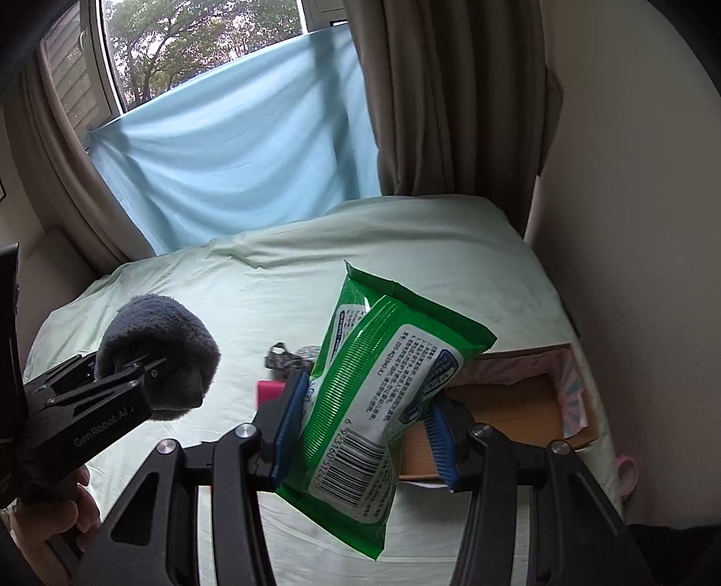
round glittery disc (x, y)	No round glittery disc in this image.
glossy green wipes pack (x, y)	(378,397)
the spot at pixel (587,402) camera depth	28.8 centimetres.
